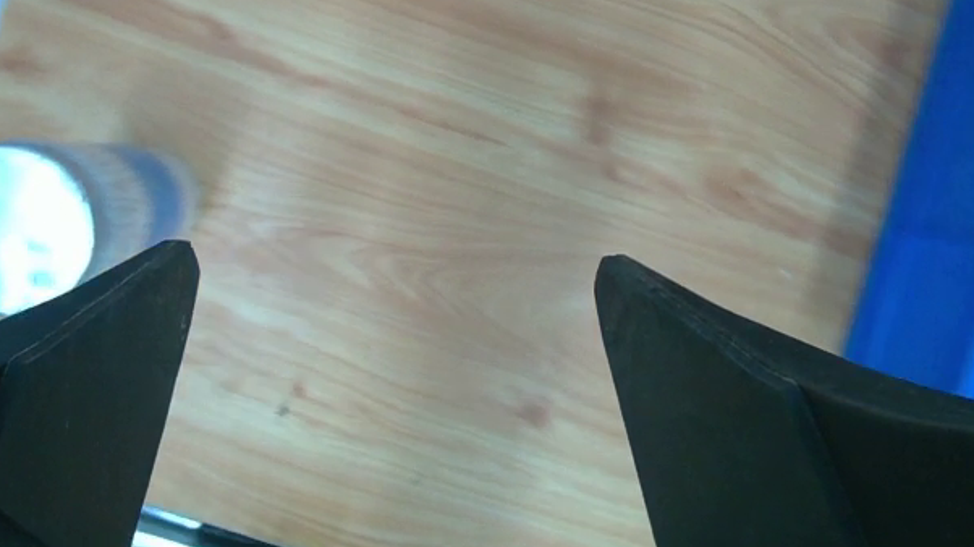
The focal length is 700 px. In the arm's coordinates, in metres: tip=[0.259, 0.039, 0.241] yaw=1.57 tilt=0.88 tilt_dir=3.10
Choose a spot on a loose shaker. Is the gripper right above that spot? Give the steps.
Loose shaker: at (5, 227)
Spot straight below the gripper: (375, 215)
Gap right in the picture ≈ -0.121 m
Gap up in the picture ≈ 0.001 m
Picture right, in the arm's axes = (cos(yaw), sin(yaw)) = (cos(1.57), sin(1.57)) = (0.001, 1.000)
Picture up, in the arm's axes = (-sin(yaw), cos(yaw)) = (-1.000, 0.001)
Move = gap right × picture right + gap up × picture up = -0.121 × (0.001, 1.000) + 0.001 × (-1.000, 0.001) = (-0.001, -0.121) m
Target = tip + move = (0.259, 0.039) + (-0.001, -0.121) = (0.258, -0.082) m
Length of the move = √((-0.001)² + (-0.121)²) = 0.121 m
Lined up (within 0.02 m)? 0.121 ≥ 0.02, so no
